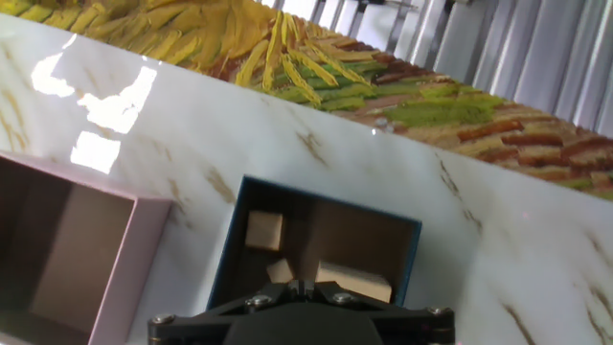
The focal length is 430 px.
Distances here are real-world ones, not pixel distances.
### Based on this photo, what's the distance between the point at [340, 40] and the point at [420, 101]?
A string stretched from the point at [340, 40] to the point at [420, 101] would measure 9.8 cm.

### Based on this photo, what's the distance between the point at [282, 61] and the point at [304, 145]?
A string stretched from the point at [282, 61] to the point at [304, 145] would measure 8.6 cm.

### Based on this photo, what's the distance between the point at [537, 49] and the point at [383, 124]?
A string stretched from the point at [537, 49] to the point at [383, 124] would measure 16.2 cm.

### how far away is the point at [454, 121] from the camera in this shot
In this image, the depth of the point at [454, 121] is roughly 41.1 cm.

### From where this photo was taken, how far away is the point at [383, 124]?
In camera coordinates, the point at [383, 124] has a depth of 41.5 cm.

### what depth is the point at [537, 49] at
The camera is separated from the point at [537, 49] by 41.3 cm.

